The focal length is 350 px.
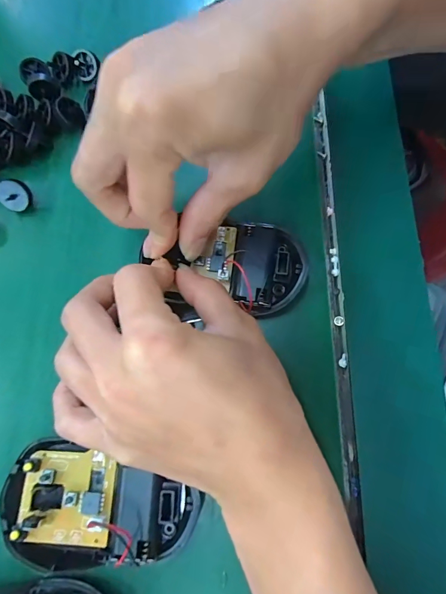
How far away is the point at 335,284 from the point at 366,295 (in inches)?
0.91

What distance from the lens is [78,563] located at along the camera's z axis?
0.171m

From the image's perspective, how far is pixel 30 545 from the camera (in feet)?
0.569

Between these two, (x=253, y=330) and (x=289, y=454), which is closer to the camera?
(x=289, y=454)

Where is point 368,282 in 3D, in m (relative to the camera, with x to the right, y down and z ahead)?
(0.093, -0.009, 0.217)

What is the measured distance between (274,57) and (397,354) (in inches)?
6.50

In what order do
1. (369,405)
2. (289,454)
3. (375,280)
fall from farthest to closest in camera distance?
(375,280) > (369,405) > (289,454)

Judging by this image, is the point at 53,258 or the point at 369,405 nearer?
the point at 369,405

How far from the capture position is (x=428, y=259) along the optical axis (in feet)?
2.514

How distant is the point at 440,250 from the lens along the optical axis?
74.2 cm

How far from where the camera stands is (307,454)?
0.450 feet

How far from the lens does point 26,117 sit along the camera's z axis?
0.239 metres

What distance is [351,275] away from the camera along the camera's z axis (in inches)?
8.63

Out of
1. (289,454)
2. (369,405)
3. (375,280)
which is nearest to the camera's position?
(289,454)

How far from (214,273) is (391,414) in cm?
12.5

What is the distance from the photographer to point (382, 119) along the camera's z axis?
22.6 centimetres

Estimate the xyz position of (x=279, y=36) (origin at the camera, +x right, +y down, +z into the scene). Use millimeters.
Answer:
(20, -94, 124)

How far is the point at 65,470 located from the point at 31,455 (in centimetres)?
2.0

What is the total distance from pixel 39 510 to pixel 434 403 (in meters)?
0.210

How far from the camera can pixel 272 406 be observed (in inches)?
5.37

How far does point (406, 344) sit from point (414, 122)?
0.463 meters

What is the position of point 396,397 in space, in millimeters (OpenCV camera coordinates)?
(96, 56, 189)
